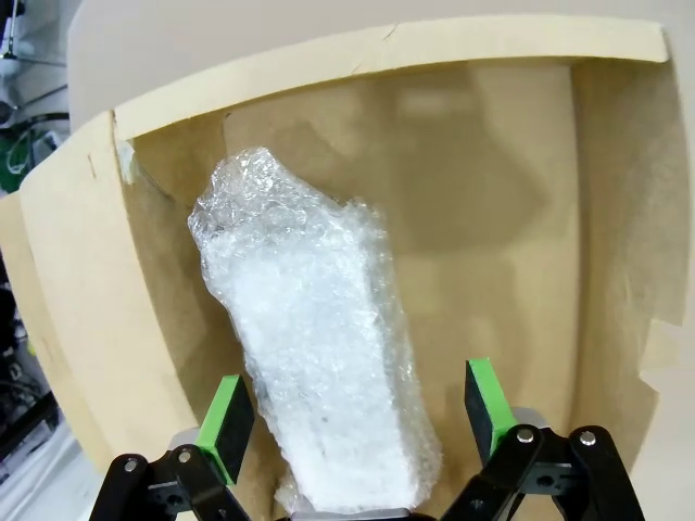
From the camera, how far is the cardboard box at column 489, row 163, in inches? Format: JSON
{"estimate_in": 7.0}
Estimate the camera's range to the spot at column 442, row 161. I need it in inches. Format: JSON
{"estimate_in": 7.1}
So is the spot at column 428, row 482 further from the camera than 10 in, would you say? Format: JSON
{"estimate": false}
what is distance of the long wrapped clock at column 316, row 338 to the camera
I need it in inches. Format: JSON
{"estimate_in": 5.2}
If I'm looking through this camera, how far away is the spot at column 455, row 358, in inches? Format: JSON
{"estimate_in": 8.3}
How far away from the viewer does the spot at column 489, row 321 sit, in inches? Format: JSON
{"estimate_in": 8.0}
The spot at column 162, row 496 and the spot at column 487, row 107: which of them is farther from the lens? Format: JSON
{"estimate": "spot at column 487, row 107"}
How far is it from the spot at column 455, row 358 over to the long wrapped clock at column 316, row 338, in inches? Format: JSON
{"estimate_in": 4.3}
